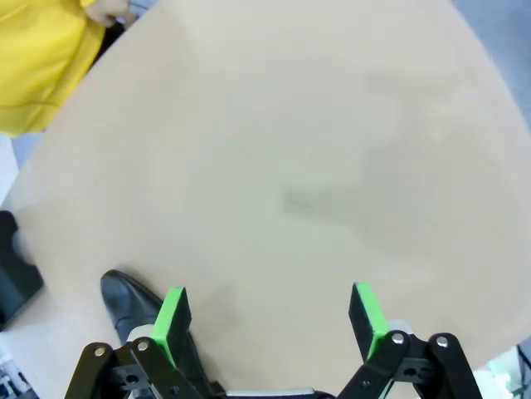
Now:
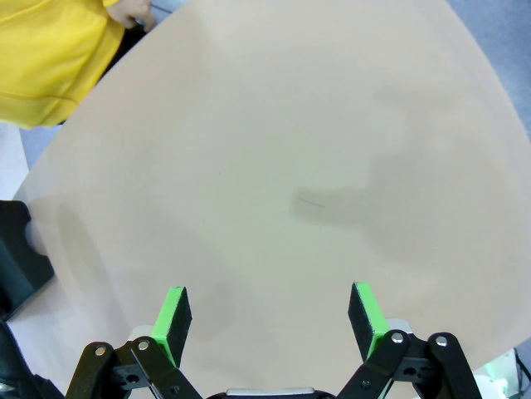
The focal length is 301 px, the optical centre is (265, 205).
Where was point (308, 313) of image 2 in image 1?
[300, 317]
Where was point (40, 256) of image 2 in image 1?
[28, 266]
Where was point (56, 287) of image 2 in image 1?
[46, 296]
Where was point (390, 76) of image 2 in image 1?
[378, 65]
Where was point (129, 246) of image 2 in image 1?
[115, 253]
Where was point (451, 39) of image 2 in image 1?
[442, 24]
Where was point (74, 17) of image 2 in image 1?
[52, 20]
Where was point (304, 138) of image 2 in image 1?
[288, 134]
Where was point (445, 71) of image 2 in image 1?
[437, 57]
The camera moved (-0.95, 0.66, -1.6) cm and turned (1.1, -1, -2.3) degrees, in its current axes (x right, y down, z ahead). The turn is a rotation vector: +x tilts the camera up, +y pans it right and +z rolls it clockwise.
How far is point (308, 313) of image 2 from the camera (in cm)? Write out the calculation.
Same point in image 1: (300, 317)
Lens distortion: too large to triangulate
Depth by eye ≈ 33.0 cm
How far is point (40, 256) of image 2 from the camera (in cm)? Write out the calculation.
Same point in image 1: (28, 266)
Lens distortion: too large to triangulate
Depth by eye ≈ 44.3 cm
